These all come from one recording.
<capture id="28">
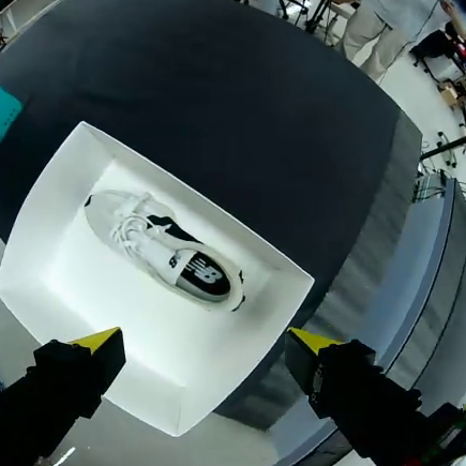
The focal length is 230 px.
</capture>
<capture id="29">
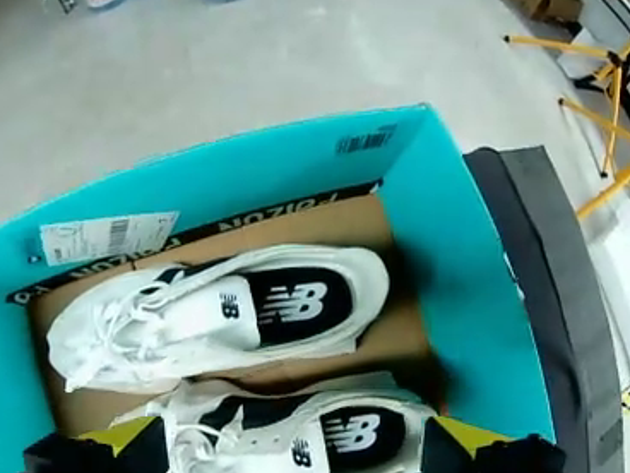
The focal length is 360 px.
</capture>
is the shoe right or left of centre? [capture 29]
left

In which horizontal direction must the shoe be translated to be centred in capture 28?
right

